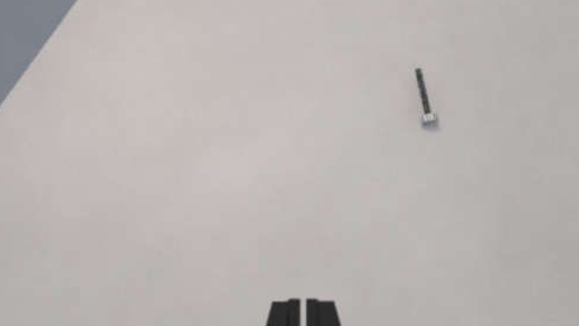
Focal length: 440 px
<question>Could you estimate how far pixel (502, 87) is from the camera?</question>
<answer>19.5 cm</answer>
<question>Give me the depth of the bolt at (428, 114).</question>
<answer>18.5 cm</answer>
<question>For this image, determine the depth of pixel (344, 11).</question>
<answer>20.6 cm</answer>
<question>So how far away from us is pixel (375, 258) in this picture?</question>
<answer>17.7 cm</answer>
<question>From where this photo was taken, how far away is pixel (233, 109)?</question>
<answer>19.4 cm</answer>
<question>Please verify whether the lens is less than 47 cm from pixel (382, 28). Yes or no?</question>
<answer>Yes</answer>
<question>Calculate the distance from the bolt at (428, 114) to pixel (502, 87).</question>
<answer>4.0 cm</answer>
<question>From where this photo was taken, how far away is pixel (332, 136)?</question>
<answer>19.0 cm</answer>
